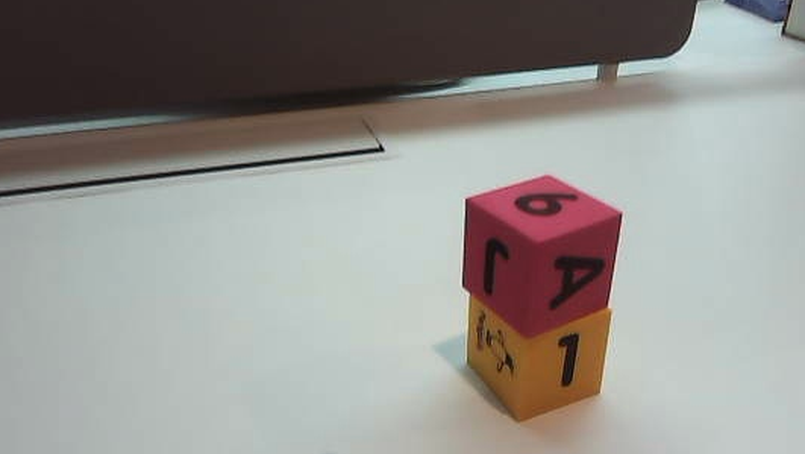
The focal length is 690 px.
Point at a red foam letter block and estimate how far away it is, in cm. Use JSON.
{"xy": [541, 240], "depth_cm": 28.8}
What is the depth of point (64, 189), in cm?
57.0
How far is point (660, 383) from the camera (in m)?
0.358
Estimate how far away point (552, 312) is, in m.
0.310
